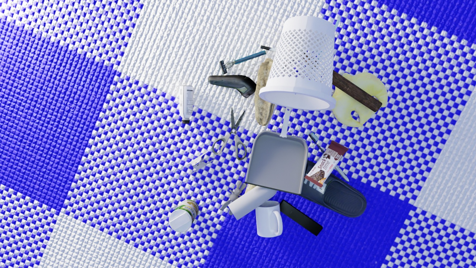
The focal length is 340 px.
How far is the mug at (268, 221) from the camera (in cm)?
101.7
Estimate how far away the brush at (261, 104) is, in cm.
98.2
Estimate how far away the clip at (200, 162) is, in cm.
105.4
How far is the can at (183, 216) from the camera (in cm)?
102.8
